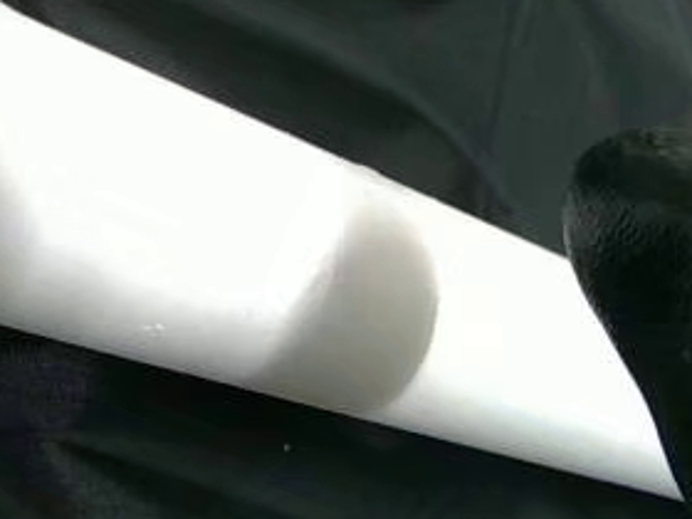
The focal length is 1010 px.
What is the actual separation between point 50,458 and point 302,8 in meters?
0.083

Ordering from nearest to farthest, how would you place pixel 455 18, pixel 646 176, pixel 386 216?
1. pixel 646 176
2. pixel 386 216
3. pixel 455 18

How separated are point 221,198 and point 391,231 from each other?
0.025 meters

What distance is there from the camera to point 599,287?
101 millimetres

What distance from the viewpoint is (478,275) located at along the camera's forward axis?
136 mm

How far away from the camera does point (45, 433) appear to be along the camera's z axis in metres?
0.123

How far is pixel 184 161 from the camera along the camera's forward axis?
0.112m

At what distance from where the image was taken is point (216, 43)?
152 mm

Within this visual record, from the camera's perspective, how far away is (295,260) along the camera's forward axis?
0.392 feet

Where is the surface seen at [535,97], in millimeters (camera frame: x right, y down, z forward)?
(36, -31, 199)

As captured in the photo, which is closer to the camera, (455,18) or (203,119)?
(203,119)

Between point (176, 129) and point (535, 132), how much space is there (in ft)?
0.325

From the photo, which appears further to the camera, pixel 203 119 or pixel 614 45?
pixel 614 45

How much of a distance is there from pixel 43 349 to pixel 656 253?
7.4cm

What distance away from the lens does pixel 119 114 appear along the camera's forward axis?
108mm

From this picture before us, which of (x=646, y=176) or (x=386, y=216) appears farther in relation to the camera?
(x=386, y=216)

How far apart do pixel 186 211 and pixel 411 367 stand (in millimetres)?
37

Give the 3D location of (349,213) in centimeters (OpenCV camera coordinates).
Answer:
(0.0, -0.6, 12.5)

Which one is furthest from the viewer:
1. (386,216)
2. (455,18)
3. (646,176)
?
(455,18)

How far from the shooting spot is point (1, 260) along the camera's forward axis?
0.103 metres

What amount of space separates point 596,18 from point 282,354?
0.430 ft

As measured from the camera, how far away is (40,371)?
0.409ft

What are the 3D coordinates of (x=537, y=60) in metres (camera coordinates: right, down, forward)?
(0.037, -0.039, 0.202)
